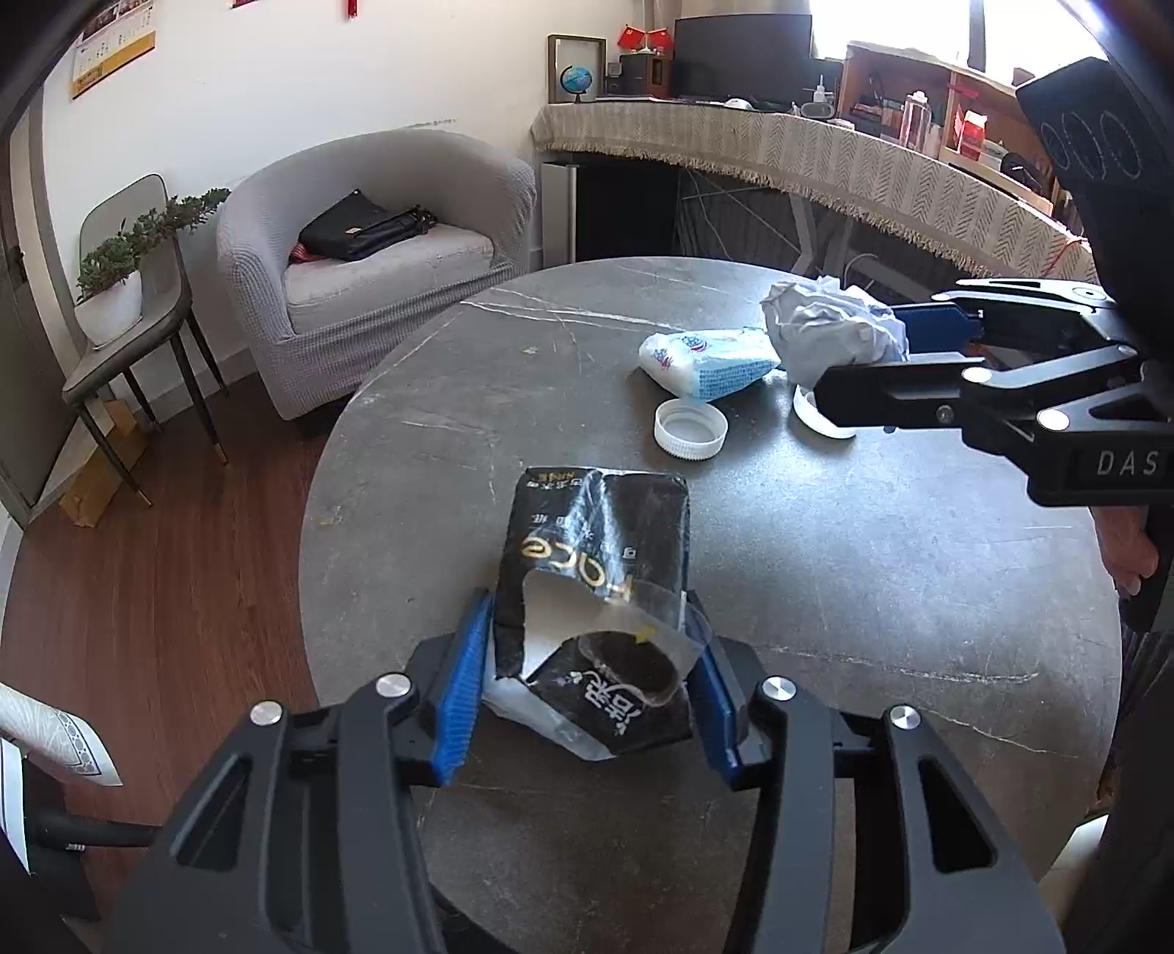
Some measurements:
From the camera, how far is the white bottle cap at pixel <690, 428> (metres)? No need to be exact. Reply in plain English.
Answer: The camera is separated from the white bottle cap at pixel <690, 428> by 0.19 metres.
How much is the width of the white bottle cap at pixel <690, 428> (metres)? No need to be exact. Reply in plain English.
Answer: The white bottle cap at pixel <690, 428> has a width of 0.03 metres.
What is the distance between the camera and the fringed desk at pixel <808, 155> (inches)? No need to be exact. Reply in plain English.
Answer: The fringed desk at pixel <808, 155> appears at a camera distance of 26 inches.
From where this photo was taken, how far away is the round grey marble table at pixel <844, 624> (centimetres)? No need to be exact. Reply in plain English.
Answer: The camera is separated from the round grey marble table at pixel <844, 624> by 13 centimetres.
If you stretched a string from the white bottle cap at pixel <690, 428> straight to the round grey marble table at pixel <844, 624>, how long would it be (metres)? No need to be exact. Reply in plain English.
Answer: In the real scene, the white bottle cap at pixel <690, 428> and the round grey marble table at pixel <844, 624> are separated by 0.11 metres, point to point.
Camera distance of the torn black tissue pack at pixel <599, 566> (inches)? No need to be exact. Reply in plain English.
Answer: The distance between the lens and the torn black tissue pack at pixel <599, 566> is 4 inches.
